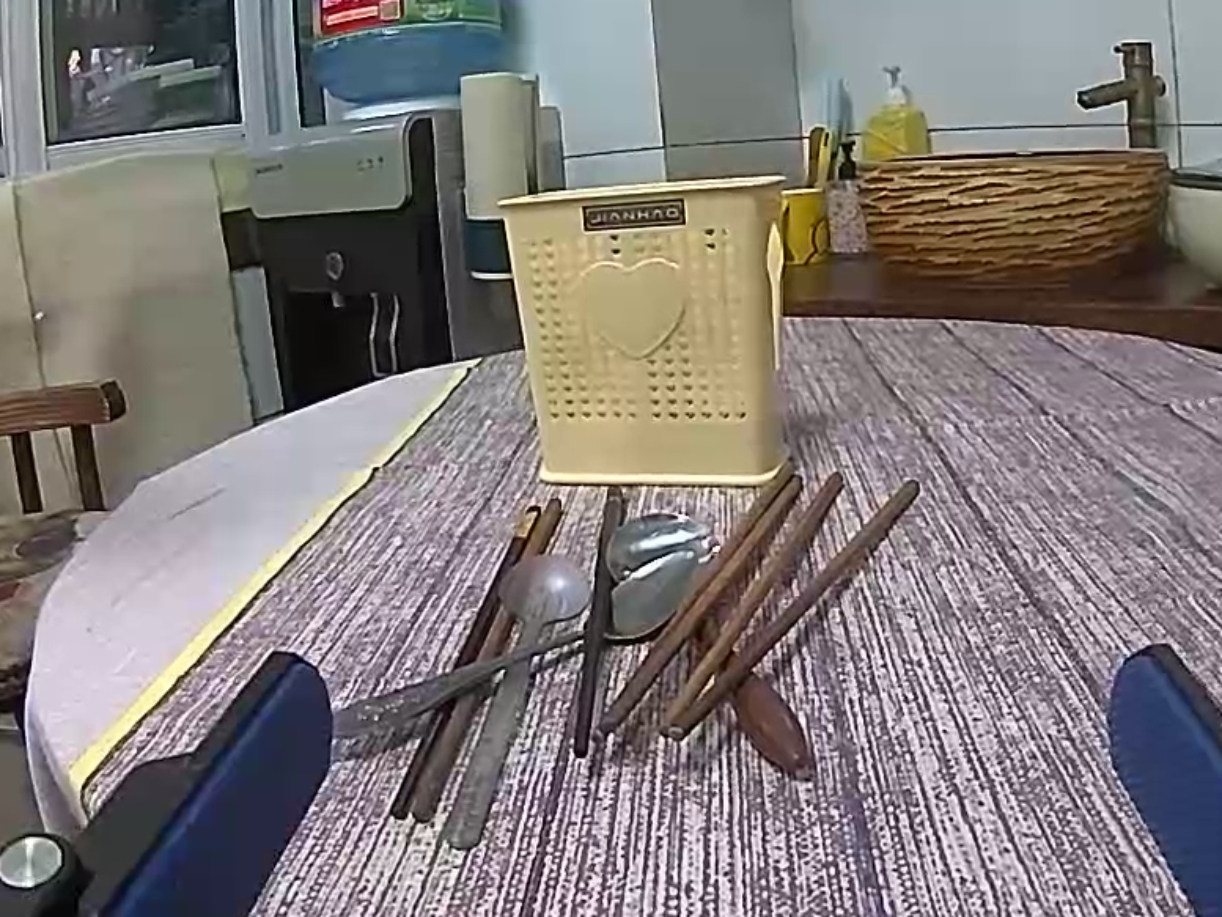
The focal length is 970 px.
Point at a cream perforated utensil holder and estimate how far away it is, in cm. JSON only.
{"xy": [648, 291], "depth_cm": 48.2}
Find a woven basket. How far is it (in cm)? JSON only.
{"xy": [971, 213], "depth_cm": 98.7}
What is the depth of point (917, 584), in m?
0.374
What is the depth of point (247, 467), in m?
0.578
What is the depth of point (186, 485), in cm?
55.1
